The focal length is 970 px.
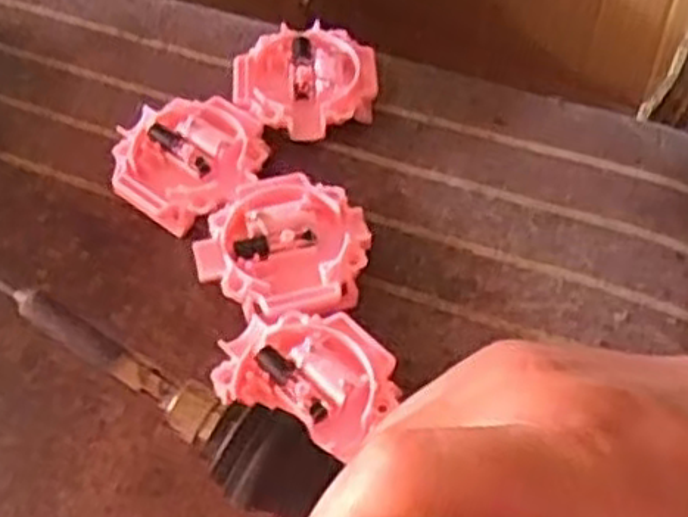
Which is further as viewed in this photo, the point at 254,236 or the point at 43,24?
the point at 43,24

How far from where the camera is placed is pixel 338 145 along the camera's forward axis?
351mm

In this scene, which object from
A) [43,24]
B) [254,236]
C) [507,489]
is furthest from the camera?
[43,24]

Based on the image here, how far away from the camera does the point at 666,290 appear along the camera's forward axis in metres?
0.311

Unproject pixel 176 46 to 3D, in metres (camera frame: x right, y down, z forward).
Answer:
(-0.068, -0.086, 0.388)

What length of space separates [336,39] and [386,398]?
0.150 meters

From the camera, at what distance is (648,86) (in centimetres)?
85.1

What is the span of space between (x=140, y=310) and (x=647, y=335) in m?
0.159

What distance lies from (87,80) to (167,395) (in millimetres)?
198

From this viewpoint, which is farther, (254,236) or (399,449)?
(254,236)

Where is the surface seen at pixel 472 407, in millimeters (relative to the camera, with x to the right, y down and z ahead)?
(29, 33, 223)

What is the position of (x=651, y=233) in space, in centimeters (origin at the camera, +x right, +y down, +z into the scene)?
(10.1, -0.8, 32.5)

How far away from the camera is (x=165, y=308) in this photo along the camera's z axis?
0.314 m

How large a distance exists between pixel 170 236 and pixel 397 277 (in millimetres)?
79

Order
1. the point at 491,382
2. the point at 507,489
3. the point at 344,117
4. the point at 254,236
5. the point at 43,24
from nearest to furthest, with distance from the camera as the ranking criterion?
the point at 507,489 < the point at 491,382 < the point at 254,236 < the point at 344,117 < the point at 43,24

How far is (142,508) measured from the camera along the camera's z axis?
0.276m

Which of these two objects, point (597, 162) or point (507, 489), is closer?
point (507, 489)

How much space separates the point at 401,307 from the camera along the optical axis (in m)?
0.313

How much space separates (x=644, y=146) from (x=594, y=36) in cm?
52.0

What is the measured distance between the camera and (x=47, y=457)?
0.286 metres

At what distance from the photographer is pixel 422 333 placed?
0.307 meters

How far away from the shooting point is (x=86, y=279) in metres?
0.324

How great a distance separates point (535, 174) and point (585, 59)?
1.807 ft
